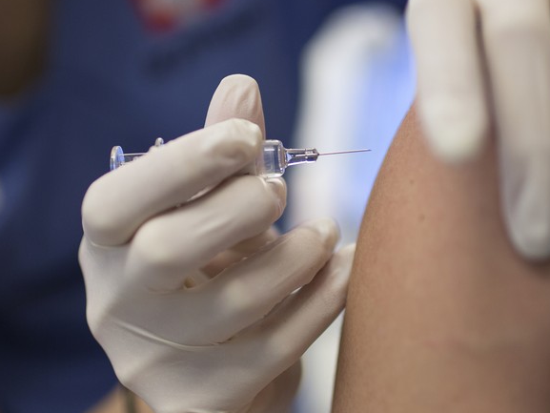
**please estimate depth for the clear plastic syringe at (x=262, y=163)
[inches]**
16.1

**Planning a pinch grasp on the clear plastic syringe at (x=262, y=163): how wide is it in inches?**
0.5

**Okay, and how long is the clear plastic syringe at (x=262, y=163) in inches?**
3.8

